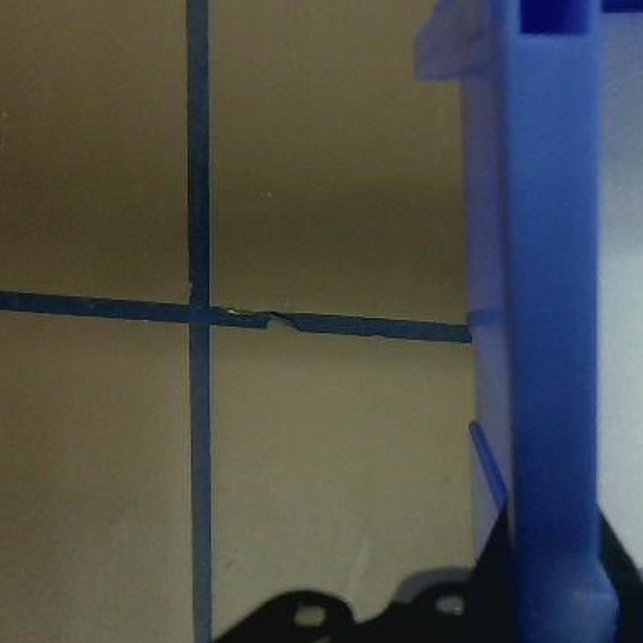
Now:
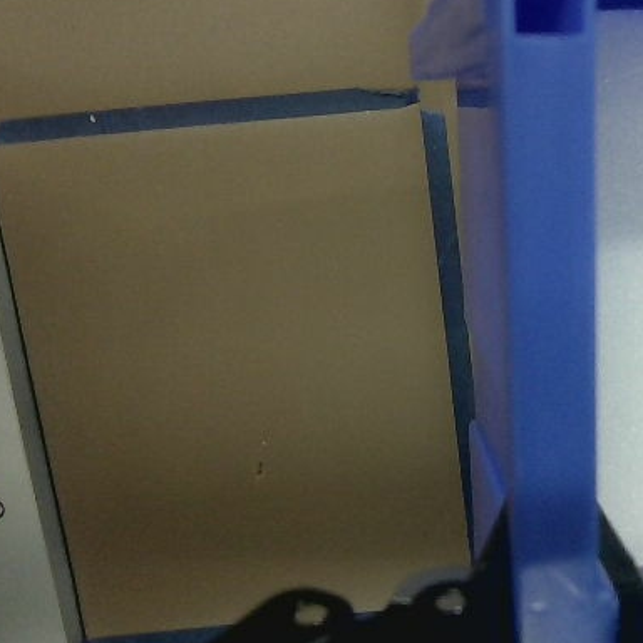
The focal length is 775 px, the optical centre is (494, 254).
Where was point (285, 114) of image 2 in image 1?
out of view
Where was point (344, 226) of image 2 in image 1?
out of view
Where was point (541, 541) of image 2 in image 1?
moved
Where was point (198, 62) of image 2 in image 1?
out of view
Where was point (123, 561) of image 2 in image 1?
out of view
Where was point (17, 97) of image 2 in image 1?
out of view
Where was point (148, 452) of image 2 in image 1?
out of view
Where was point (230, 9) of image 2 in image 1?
out of view
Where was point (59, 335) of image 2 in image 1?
out of view
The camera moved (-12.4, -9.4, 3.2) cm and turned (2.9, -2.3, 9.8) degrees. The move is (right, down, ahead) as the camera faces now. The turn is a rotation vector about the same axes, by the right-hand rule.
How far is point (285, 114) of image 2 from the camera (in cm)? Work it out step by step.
Match in image 1: out of view, so can't triangulate
Depth ≈ 32.5 cm
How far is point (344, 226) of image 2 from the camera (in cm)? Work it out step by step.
Match in image 1: out of view, so can't triangulate
Depth ≈ 33.3 cm
